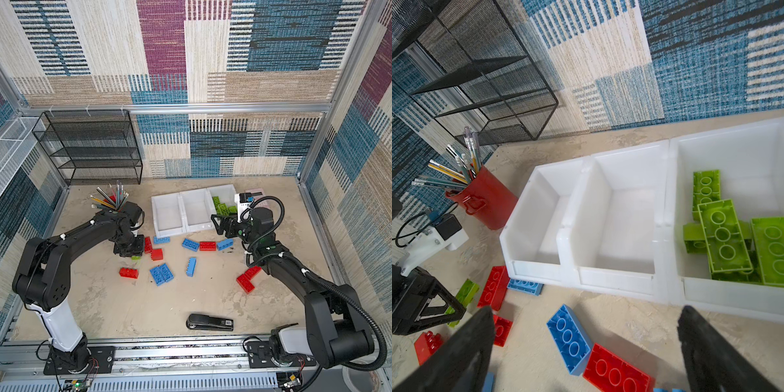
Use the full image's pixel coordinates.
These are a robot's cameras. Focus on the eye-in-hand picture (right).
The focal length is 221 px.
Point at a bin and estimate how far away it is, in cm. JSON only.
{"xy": [745, 298], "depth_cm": 18.9}
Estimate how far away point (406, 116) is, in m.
0.642
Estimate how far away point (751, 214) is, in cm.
26.2
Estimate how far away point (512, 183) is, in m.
0.588
